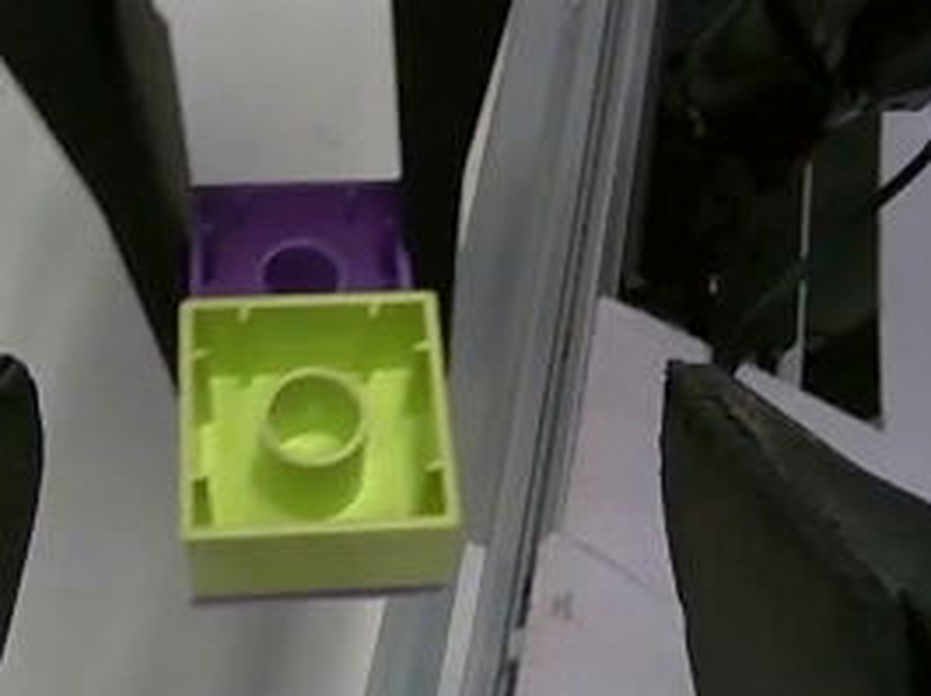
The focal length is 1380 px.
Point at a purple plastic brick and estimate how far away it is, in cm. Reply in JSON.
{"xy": [267, 239], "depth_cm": 20.6}
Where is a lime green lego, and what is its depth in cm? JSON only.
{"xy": [316, 407], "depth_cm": 17.5}
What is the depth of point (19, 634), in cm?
34.7
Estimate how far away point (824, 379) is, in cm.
50.7
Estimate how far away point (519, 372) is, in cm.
45.1
